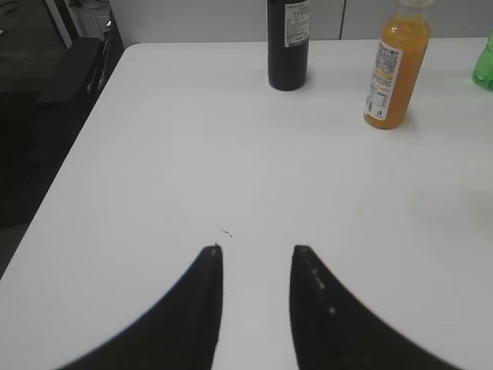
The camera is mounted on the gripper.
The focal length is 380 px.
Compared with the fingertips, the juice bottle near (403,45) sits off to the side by 164 millimeters right.
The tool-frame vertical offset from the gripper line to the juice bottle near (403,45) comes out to 57 millimeters up.
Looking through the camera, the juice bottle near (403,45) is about 415 millimeters away.
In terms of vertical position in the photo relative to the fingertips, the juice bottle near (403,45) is further up.
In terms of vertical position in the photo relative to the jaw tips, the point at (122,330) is further down.
